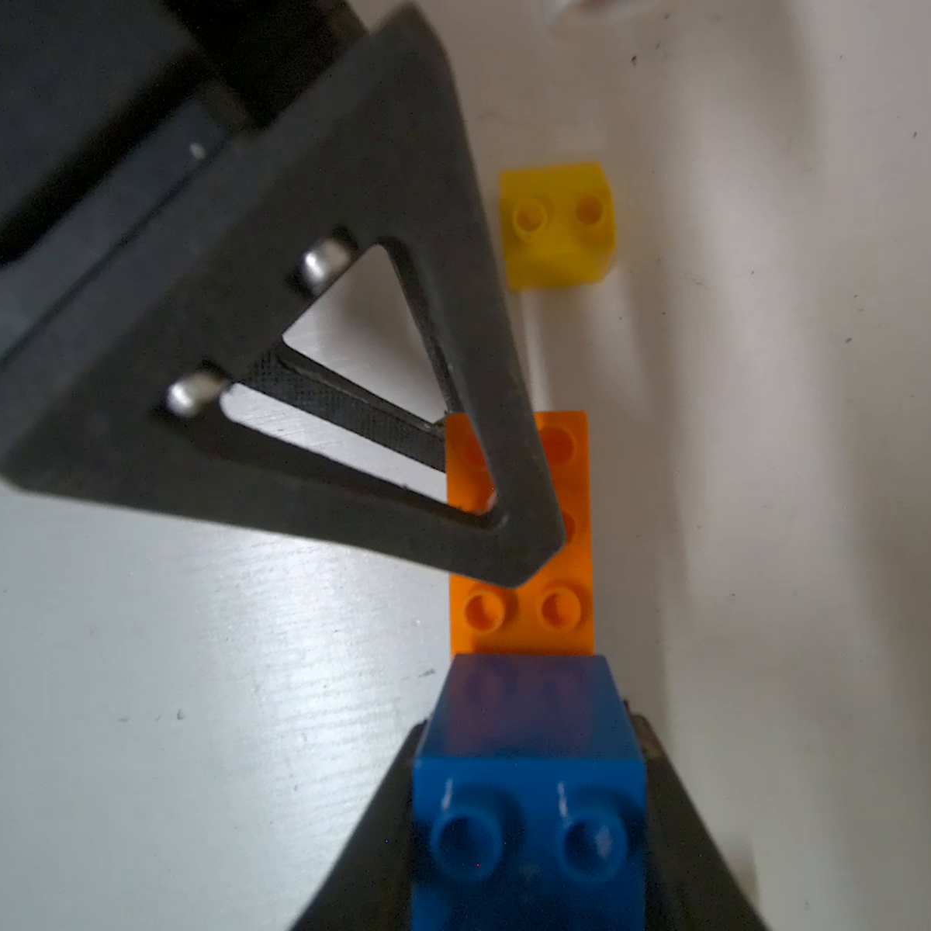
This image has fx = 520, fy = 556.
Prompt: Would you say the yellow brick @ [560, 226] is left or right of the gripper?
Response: Right.

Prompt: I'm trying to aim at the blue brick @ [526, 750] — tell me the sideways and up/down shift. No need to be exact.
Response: Right: 0 cm and up: 2 cm.

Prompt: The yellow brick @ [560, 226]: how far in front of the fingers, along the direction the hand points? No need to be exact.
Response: About 10 cm.

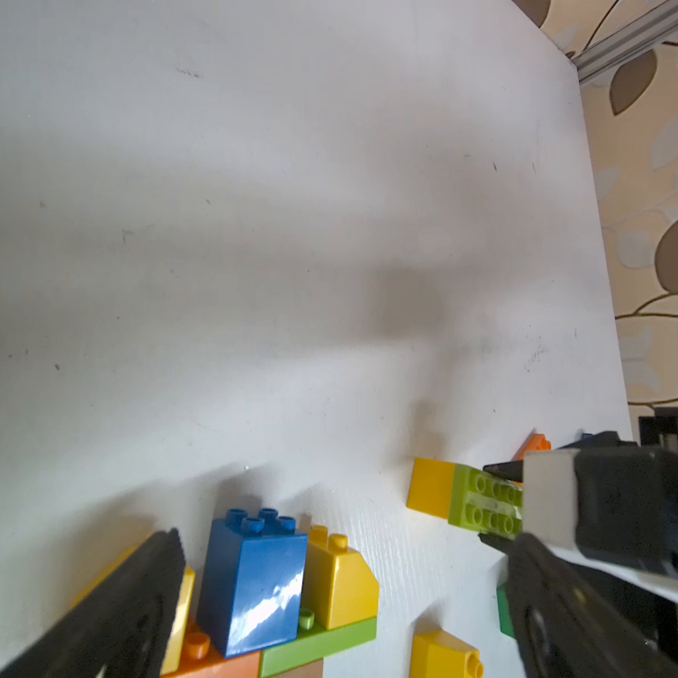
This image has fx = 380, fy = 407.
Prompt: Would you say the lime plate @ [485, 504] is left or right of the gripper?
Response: Right.

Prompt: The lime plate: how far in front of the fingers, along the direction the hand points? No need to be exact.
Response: About 10 cm.

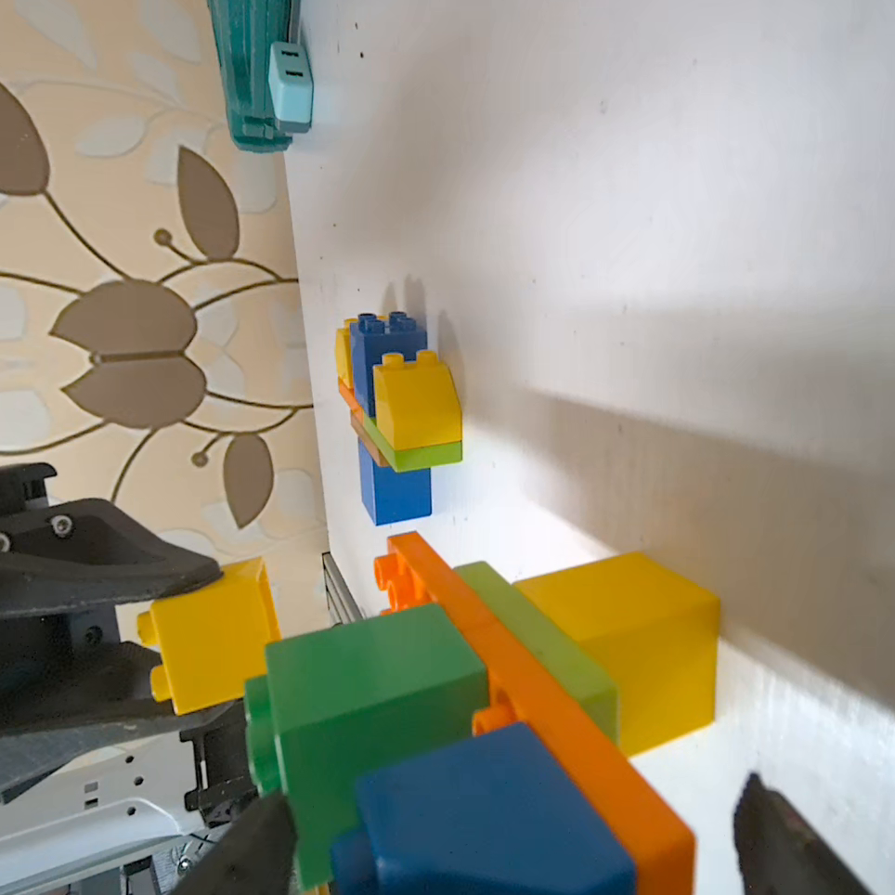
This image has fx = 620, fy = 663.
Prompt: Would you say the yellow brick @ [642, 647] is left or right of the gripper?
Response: Right.

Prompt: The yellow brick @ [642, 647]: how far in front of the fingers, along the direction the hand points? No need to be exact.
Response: About 4 cm.

